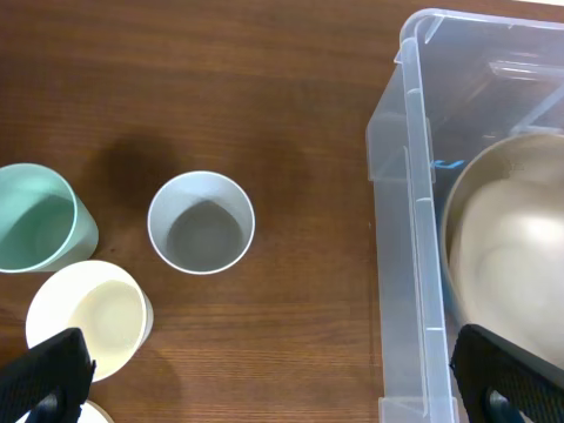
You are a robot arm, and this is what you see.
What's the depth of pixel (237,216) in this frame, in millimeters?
approx. 338 mm
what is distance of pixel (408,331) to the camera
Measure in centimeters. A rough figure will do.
approx. 27 cm
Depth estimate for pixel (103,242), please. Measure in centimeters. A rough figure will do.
approx. 34 cm
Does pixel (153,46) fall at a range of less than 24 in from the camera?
yep
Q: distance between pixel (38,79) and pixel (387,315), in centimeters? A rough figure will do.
approx. 41 cm
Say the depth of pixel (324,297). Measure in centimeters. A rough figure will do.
approx. 36 cm
